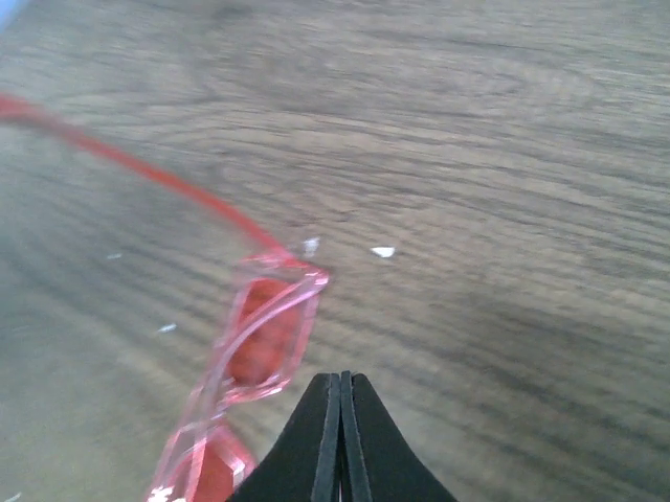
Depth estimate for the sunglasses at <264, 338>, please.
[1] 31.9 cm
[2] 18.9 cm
[2] 18.9 cm
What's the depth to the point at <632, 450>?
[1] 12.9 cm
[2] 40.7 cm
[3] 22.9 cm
[1] 12.9 cm
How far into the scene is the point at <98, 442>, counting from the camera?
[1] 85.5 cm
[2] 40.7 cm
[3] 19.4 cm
[3] 19.4 cm
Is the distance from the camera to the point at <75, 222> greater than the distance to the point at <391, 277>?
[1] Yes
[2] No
[1] Yes
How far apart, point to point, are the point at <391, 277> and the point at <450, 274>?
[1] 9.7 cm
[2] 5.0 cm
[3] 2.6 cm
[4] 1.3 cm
[3] 2.6 cm
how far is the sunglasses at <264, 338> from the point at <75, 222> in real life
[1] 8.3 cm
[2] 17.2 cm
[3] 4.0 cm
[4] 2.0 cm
[2] 17.2 cm
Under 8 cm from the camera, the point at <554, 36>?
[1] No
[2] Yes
[1] No
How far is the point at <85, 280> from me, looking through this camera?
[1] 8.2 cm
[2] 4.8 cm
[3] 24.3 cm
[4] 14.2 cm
[3] 24.3 cm
